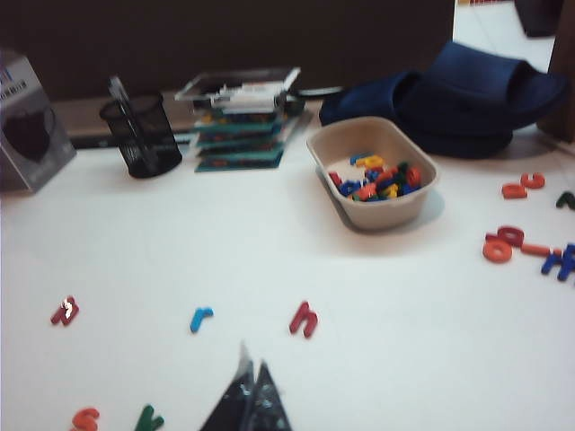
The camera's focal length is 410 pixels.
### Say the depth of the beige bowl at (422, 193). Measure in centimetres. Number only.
39.8

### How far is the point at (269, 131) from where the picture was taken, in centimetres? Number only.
59.2

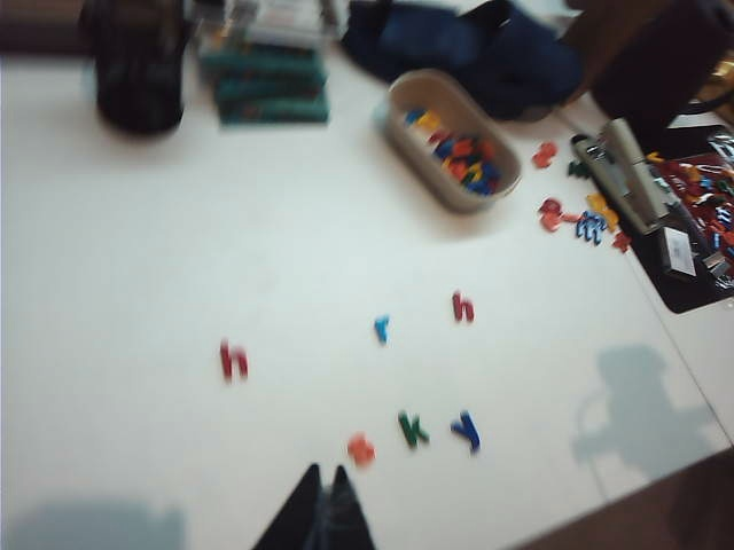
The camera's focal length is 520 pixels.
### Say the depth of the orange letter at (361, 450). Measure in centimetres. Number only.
46.1

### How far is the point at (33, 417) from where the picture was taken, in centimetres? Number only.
40.5

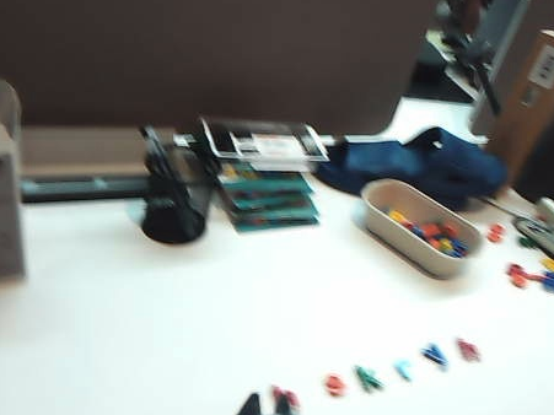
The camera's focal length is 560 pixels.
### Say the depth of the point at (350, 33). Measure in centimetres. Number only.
87.1

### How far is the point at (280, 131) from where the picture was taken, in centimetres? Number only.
85.1

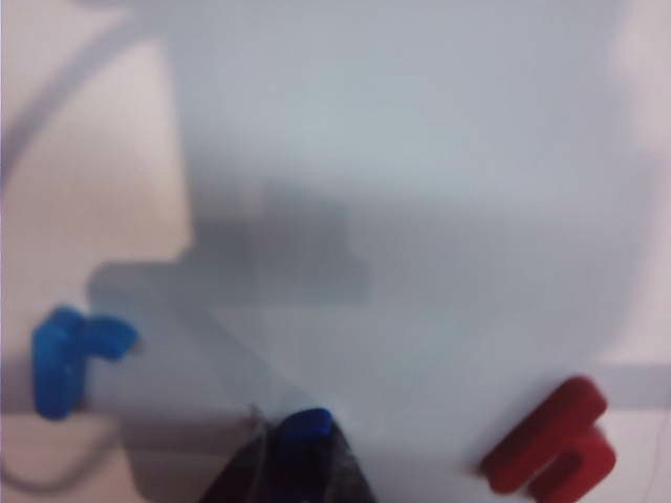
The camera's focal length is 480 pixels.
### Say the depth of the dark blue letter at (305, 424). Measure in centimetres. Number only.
9.4

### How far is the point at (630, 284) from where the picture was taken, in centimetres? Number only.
8.5

